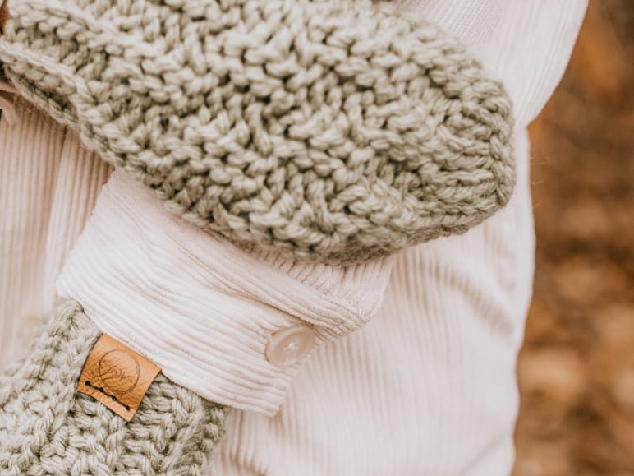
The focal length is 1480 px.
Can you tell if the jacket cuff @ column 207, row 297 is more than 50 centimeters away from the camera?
yes
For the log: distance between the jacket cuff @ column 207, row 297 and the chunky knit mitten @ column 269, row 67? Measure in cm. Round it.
10 centimeters
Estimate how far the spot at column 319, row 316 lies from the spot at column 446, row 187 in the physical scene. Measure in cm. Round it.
8 centimeters
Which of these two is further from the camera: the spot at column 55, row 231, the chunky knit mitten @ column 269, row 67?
the spot at column 55, row 231
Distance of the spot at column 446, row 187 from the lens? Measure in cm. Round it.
59 centimeters
